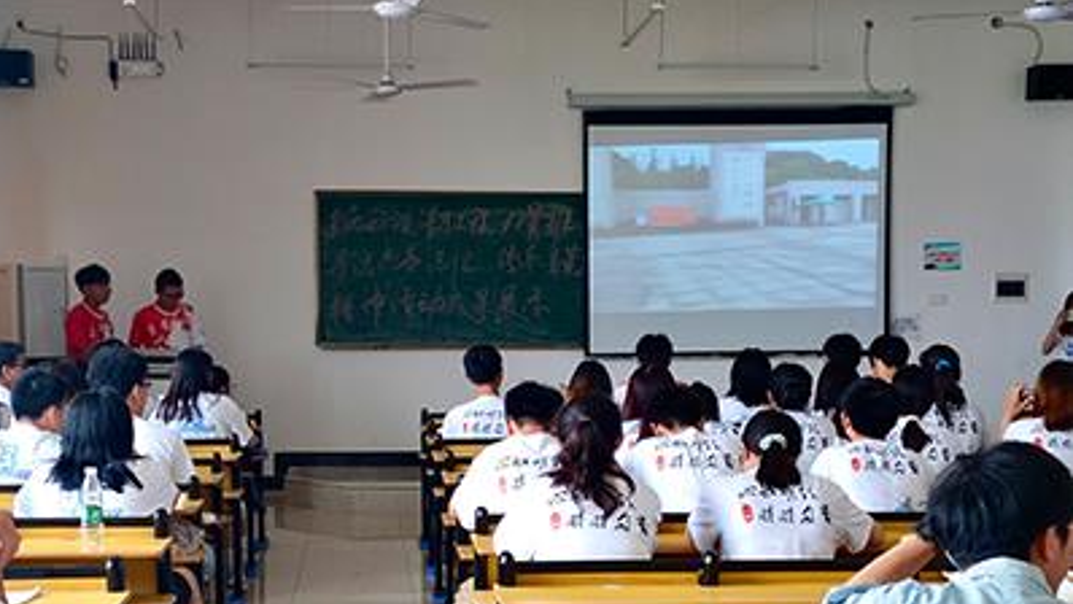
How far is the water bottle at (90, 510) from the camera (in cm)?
460.5
